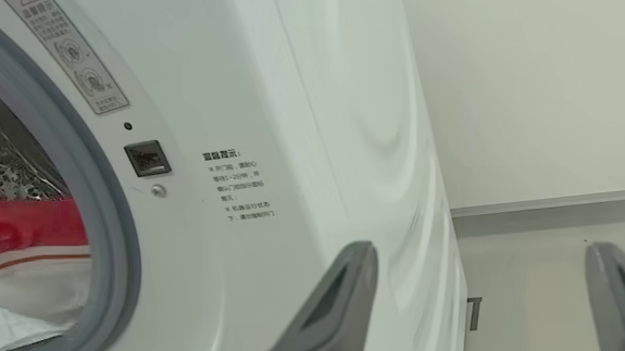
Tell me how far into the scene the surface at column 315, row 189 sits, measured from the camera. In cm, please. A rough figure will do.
I'd estimate 32 cm.
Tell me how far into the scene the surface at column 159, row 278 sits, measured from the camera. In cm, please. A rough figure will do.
I'd estimate 39 cm.
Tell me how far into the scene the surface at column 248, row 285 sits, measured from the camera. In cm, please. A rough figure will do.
I'd estimate 35 cm.
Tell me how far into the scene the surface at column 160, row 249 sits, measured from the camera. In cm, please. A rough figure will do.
I'd estimate 38 cm.
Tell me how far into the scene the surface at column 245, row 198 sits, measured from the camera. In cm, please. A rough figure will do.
I'd estimate 32 cm.
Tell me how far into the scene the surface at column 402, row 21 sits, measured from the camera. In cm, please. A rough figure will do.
I'd estimate 62 cm.
